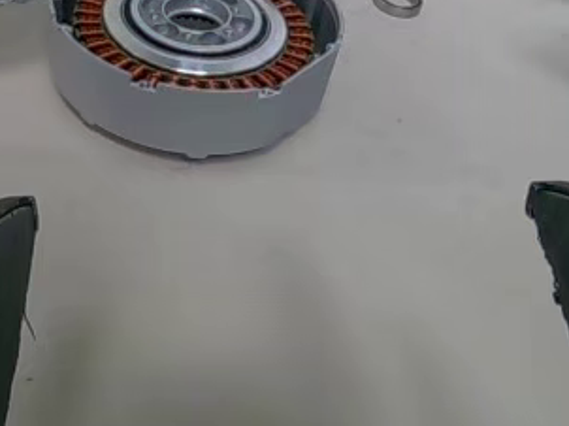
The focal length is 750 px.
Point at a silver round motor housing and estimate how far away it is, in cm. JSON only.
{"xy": [189, 114], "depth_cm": 18.9}
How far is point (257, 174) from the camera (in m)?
0.20
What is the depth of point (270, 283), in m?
0.18
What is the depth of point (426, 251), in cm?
19.5
